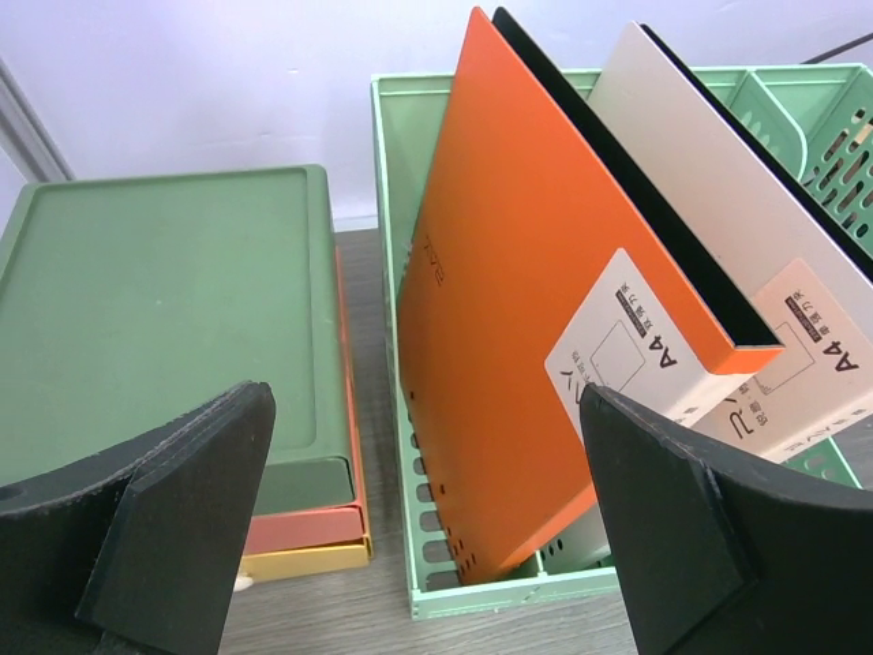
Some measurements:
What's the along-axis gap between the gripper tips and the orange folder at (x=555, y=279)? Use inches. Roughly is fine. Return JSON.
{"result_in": 4}
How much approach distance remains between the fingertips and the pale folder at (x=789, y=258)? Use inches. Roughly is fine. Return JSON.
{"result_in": 3}
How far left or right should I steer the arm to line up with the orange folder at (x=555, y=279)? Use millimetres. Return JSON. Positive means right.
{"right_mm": 57}
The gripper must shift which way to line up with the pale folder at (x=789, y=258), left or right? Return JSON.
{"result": "right"}
